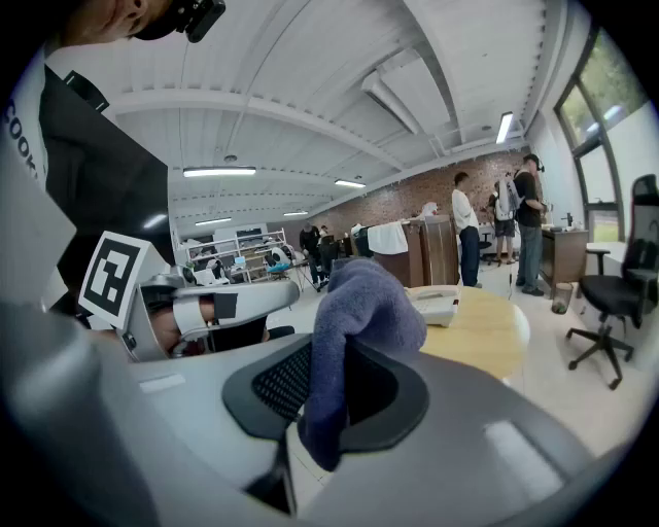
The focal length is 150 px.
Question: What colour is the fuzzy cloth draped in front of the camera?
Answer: The cloth is a greyish blue-purple.

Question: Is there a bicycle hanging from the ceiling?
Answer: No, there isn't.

Question: When you look at this photo, can you tell me which of the two, the spot at pixel (215, 251) or the cloth located at (360, 304), is positioned farther away from the camera that took it? Answer in JSON.
Answer: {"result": "spot at pixel (215, 251)"}

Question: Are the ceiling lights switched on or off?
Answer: The ceiling lights are switched on.

